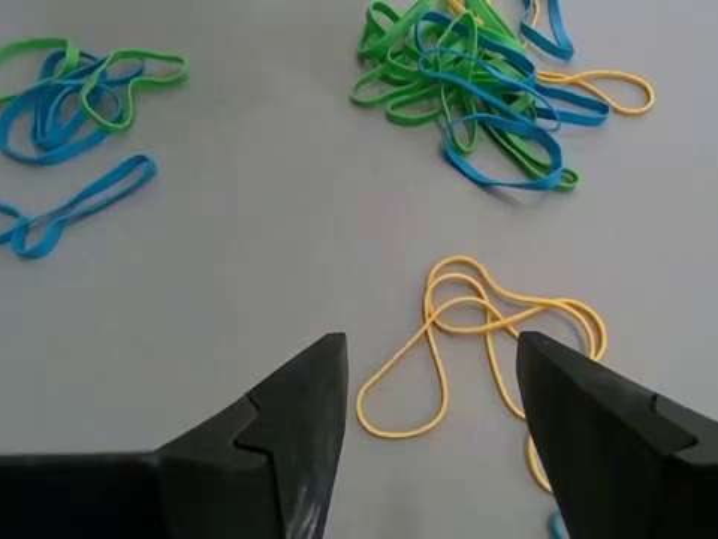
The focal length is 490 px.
Query: which one closer to camera, the point at (x=8, y=36) or the point at (x=519, y=142)?
Result: point at (x=519, y=142)
Query: Depth of the point at (x=178, y=30) from the viewer? [millimeters] Digits only.
Result: 316
Query: For this photo, is the point at (x=207, y=75) or the point at (x=626, y=150) closer to the camera?
Result: point at (x=626, y=150)
Query: The point at (x=298, y=102) is less than 100 millimetres from camera, true?
Result: Nope.
Query: Find the distance between the point at (x=485, y=108) and the camera. [millimeters] Digits only.
Result: 263
Query: Could you tell me how far apart the point at (x=178, y=30) and the point at (x=207, y=75) really are? [millimeters] Digits only.
Result: 46
